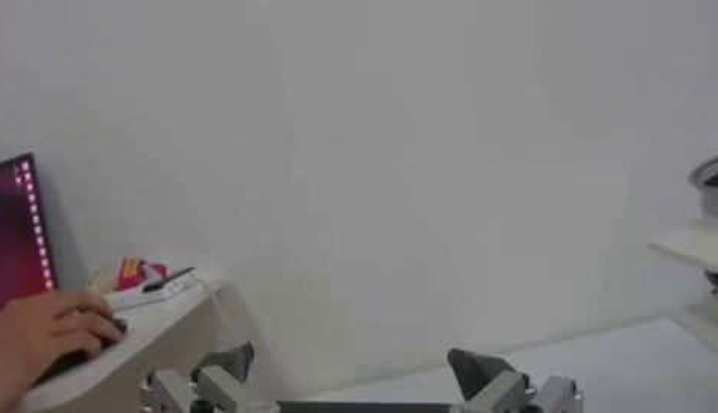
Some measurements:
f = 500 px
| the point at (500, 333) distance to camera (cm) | 67.1 |
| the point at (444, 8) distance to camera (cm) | 61.9 |
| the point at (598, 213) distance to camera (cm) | 63.7 |
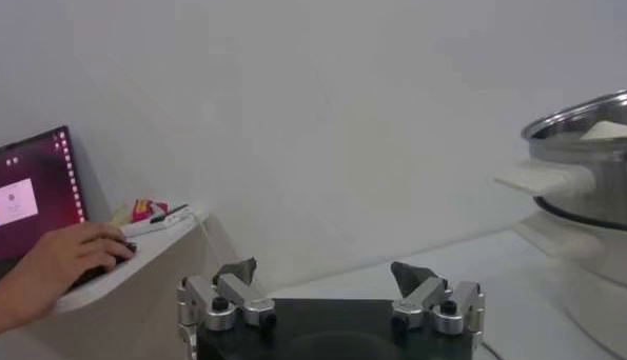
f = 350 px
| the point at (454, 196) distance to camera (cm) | 64.9 |
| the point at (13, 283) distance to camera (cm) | 34.0 |
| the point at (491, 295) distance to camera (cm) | 48.5 |
